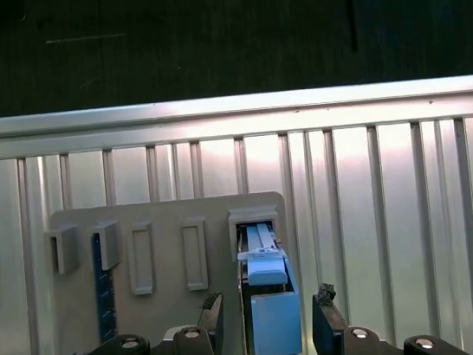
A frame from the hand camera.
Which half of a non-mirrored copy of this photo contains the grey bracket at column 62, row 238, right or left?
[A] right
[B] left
[B] left
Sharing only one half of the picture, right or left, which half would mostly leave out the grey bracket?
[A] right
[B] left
[A] right
